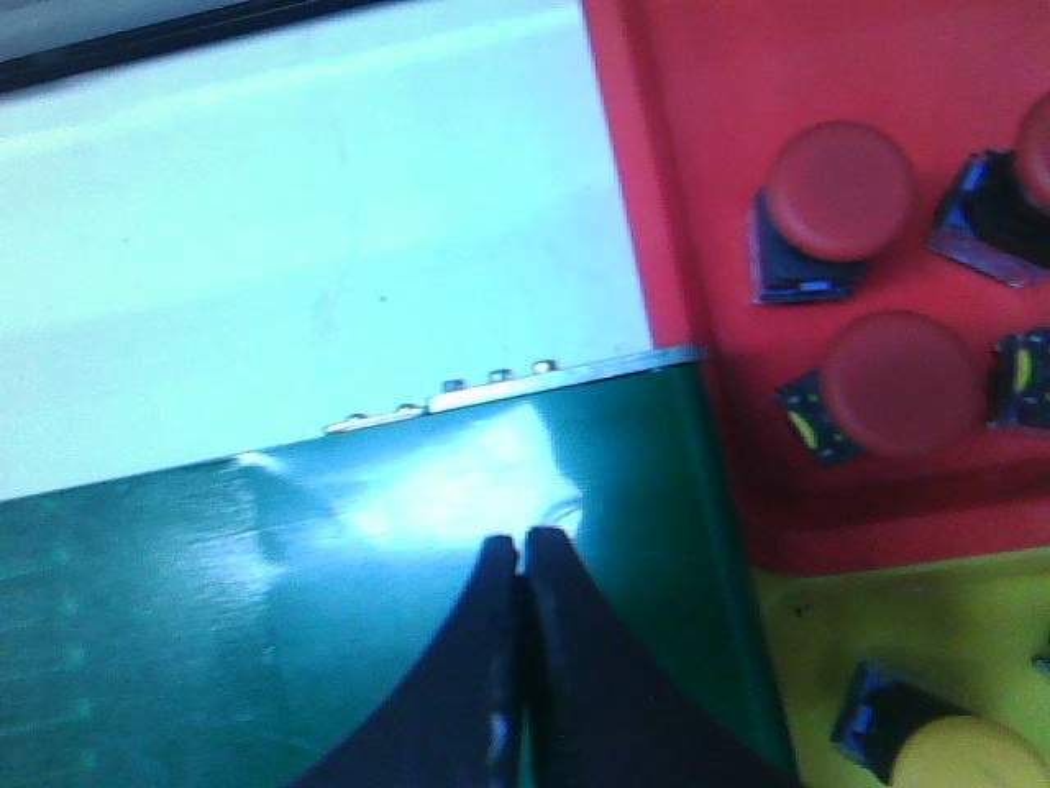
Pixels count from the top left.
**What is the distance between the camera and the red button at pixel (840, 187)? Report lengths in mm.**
about 214 mm

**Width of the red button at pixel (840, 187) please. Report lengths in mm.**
about 37 mm

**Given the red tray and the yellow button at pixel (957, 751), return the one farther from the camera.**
the red tray

